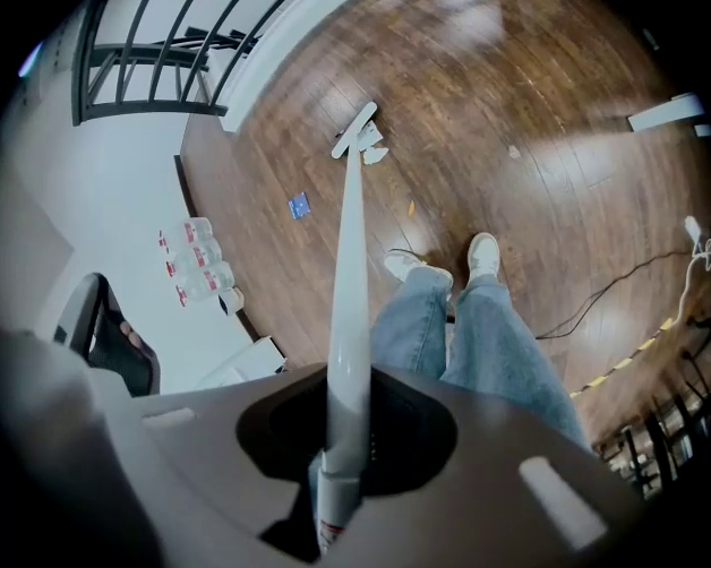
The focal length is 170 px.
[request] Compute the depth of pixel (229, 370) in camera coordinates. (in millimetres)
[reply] 1144 millimetres
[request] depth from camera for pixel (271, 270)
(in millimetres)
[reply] 1078 millimetres
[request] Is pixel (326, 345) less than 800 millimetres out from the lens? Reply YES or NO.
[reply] NO
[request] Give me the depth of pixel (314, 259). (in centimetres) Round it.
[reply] 85 centimetres
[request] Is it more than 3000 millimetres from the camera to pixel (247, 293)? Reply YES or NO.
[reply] NO
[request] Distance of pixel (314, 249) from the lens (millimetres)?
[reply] 823 millimetres
